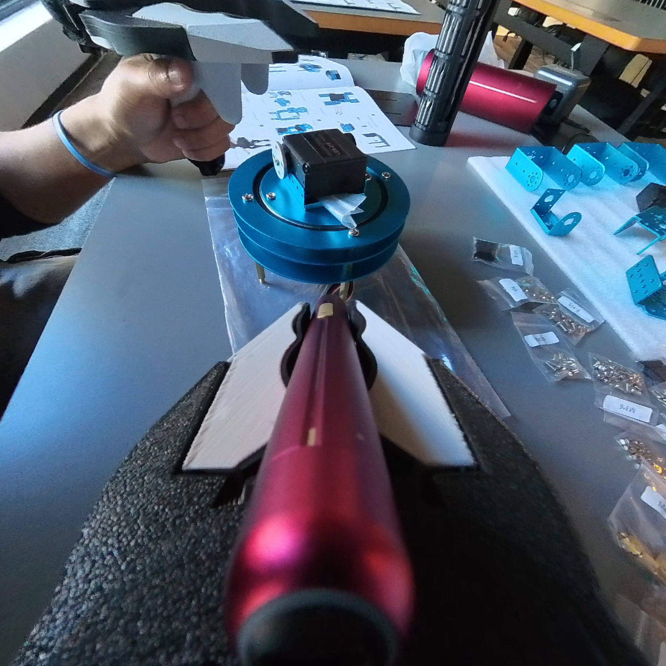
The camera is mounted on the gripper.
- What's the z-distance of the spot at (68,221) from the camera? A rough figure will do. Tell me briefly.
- Estimated at 52 inches.
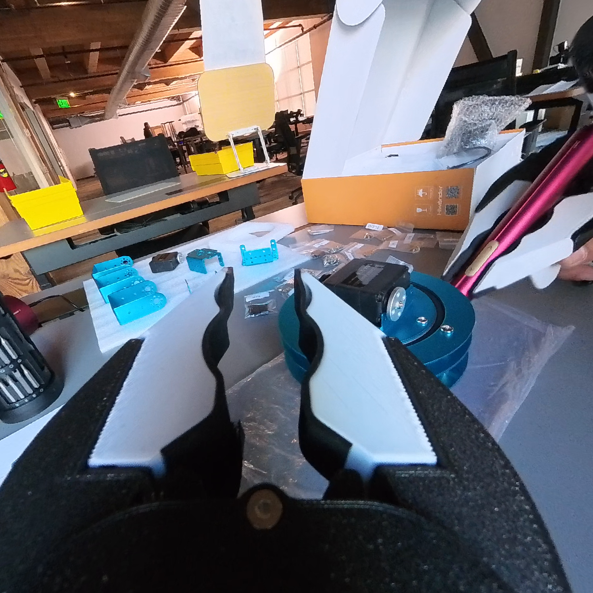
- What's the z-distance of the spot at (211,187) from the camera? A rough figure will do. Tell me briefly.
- Estimated at 49 inches.
